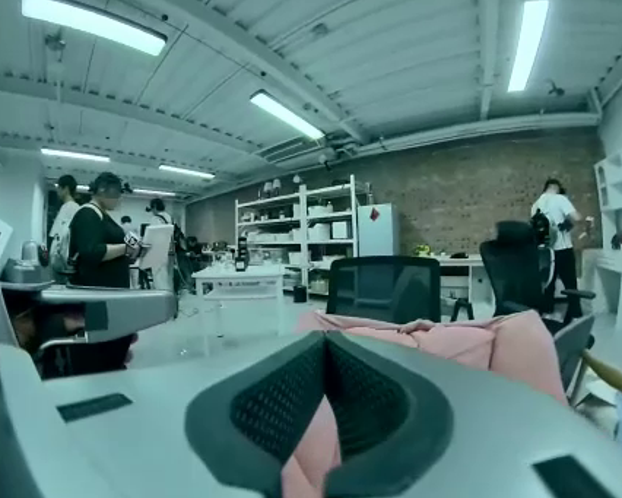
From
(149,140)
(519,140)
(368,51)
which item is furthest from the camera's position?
(149,140)

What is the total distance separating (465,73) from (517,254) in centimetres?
221.9

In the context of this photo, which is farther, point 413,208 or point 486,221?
point 413,208

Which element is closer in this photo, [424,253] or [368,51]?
[368,51]

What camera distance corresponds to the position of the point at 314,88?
2.280 meters

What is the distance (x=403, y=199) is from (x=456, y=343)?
339.3cm

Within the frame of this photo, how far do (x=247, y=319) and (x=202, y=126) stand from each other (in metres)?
3.146

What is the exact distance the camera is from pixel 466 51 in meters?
1.426

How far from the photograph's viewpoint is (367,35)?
1.473 m

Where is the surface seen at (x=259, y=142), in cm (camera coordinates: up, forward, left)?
(206.9, 400.5, 104.4)

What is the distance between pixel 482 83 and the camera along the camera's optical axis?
1.678m

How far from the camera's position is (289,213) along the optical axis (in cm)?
431.3

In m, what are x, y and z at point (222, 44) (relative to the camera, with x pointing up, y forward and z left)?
(1.712, 1.378, 0.797)

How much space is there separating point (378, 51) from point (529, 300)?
2.546 metres

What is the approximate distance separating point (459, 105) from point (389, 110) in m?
1.066

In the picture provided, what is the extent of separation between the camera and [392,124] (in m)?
3.208

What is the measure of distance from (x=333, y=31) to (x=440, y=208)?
9.212 feet

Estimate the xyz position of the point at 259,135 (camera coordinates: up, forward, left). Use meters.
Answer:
(2.048, 3.674, 0.970)

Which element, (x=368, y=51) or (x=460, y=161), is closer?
(x=368, y=51)

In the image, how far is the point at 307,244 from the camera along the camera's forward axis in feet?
13.067

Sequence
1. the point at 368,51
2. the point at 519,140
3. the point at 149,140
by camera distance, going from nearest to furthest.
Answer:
the point at 368,51
the point at 519,140
the point at 149,140

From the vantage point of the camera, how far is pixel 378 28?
1370 millimetres

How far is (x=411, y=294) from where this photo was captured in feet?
2.832
